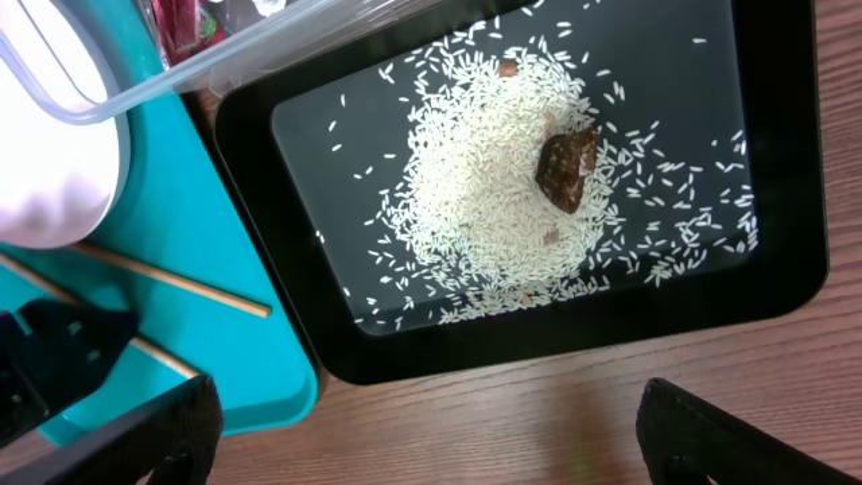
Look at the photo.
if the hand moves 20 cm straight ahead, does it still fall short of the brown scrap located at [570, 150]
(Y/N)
N
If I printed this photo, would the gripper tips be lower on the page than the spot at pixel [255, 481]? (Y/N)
N.
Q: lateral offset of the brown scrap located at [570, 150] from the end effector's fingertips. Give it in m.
For the brown scrap located at [570, 150]: 0.070 m to the right.
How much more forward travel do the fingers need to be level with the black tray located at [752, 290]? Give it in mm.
The black tray located at [752, 290] is 132 mm ahead.
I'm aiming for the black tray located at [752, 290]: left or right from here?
I'd say right.
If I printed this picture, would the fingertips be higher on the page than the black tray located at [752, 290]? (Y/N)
N.
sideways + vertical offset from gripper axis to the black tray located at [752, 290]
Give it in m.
To line the gripper up with the black tray located at [752, 290] in its own frame, it should move 0.176 m to the right and 0.051 m down.
